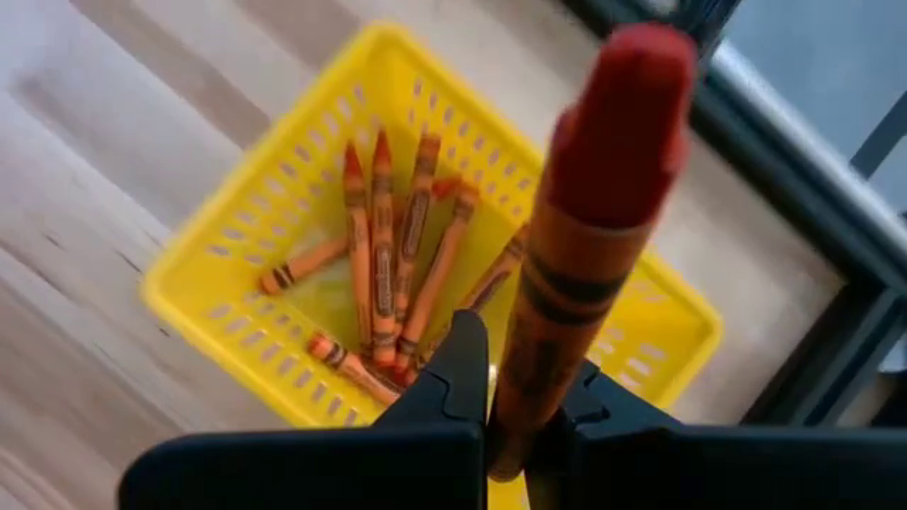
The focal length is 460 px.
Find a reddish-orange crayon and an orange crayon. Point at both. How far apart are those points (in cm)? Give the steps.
Reddish-orange crayon: pixel (618, 143), depth ≈ 3.7 cm
Orange crayon: pixel (468, 193), depth ≈ 18.9 cm
Difference across the image ≈ 1.9 cm
Depth difference = 18.9 − 3.7 = 15.2 cm
Straight-line distance = √(difference across the image² + depth difference²) = √(1.9² + 15.2²) = 15.3 cm
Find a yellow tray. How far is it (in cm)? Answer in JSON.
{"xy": [272, 213], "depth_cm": 16.2}
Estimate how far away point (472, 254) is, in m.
0.197
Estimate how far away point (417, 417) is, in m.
0.061
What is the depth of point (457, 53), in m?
0.201
